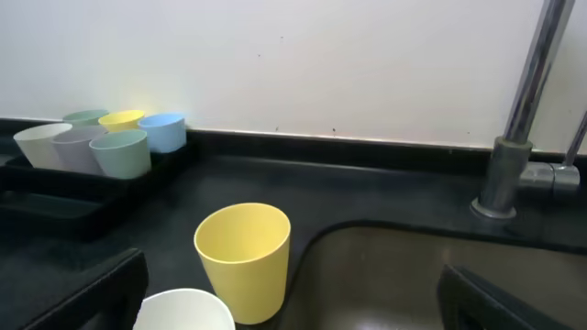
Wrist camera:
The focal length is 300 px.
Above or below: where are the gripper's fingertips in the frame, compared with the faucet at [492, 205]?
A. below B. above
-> A
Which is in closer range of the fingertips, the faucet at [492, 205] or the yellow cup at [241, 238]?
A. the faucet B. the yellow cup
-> B
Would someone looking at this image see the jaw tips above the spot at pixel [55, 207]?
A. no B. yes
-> A
